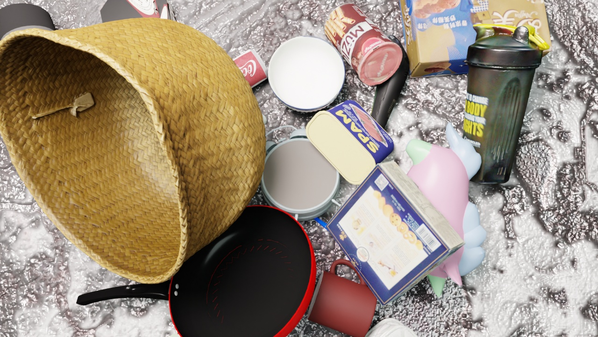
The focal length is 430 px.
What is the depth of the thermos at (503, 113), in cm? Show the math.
Opposite edges: (510, 25), (474, 182)
Real size across the view ~ 23.1 cm
Size in pixels = sqrt((510 - 474)**2 + (182 - 25)**2) = 161 px
Distance from the camera = focal length * real size / size in pixels = 430 * 23.1 / 161 = 61.7 cm
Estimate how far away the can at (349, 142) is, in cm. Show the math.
Opposite edges: (319, 111), (375, 166)
Real size across the view ~ 11.8 cm
Size in pixels = sqrt((375 - 319)**2 + (166 - 111)**2) = 78 px
Distance from the camera = focal length * real size / size in pixels = 430 * 11.8 / 78 = 65.1 cm
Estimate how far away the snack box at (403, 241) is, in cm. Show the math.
Opposite edges: (355, 190), (426, 276)
Real size across the view ~ 15.3 cm
Size in pixels = sqrt((426 - 355)**2 + (276 - 190)**2) = 112 px
Distance from the camera = focal length * real size / size in pixels = 430 * 15.3 / 112 = 58.7 cm
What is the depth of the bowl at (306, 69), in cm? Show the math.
Opposite edges: (268, 74), (345, 74)
Real size across the view ~ 12.2 cm
Size in pixels = 345 - 268 = 77 px
Distance from the camera = focal length * real size / size in pixels = 430 * 12.2 / 77 = 68.1 cm
